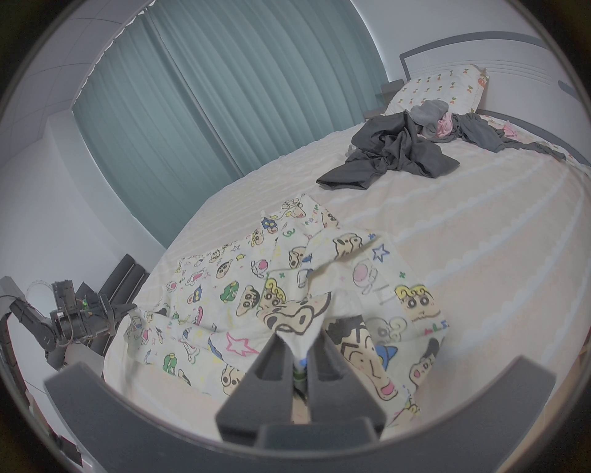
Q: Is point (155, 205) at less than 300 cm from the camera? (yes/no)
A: yes
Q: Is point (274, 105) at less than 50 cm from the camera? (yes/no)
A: no
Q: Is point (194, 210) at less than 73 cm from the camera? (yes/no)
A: no
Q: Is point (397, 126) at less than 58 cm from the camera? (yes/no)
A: yes
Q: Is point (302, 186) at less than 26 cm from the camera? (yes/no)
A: no
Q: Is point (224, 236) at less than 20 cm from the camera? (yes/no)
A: no
